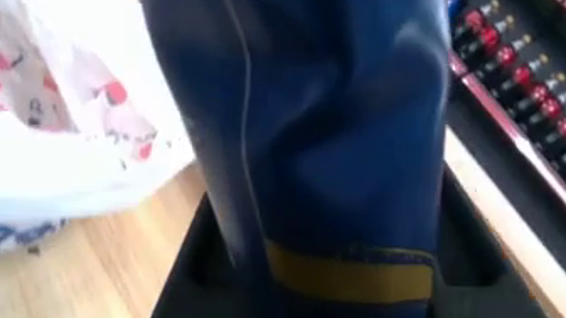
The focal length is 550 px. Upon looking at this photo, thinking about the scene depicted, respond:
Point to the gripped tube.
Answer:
(287, 44)

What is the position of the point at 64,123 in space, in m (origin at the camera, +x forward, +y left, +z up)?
(0.329, 0.130, 0.021)

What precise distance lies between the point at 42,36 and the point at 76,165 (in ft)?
0.51

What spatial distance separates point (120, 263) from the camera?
298mm

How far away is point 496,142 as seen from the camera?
197.6cm

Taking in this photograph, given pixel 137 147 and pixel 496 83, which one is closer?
pixel 137 147

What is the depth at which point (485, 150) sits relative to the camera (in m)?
1.99

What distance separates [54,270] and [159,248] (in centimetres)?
9.0

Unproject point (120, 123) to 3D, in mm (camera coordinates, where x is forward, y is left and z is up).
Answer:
(326, 96, 21)

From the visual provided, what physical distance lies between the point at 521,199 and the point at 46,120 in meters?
1.90

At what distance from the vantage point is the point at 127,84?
33.4 cm

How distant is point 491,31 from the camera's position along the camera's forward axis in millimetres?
2037

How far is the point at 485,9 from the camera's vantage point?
6.742 feet

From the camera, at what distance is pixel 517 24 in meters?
2.02

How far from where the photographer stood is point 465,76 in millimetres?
2025

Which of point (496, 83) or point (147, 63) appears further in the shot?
point (496, 83)

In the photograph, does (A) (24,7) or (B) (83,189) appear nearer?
(B) (83,189)
